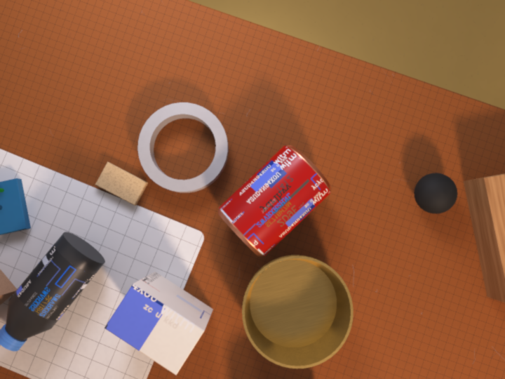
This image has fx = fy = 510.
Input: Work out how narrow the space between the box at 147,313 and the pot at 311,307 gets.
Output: 3.5 centimetres
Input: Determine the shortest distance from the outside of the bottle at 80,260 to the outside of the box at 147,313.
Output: 5.0 centimetres
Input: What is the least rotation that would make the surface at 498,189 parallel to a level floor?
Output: 0°
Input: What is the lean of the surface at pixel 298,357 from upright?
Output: 5°
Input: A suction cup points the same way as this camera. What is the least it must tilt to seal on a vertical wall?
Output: 87°
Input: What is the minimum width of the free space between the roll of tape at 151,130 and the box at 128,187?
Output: 0.7 centimetres
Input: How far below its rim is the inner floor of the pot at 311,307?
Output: 5.4 centimetres
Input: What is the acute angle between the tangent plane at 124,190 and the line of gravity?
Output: 90°
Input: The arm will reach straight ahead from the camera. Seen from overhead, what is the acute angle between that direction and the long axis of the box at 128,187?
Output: 67°
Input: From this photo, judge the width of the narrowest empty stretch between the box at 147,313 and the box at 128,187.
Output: 8.0 centimetres
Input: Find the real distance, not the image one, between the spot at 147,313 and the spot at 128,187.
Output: 17.0 centimetres
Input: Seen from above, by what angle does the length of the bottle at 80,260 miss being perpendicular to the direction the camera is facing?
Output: 51°
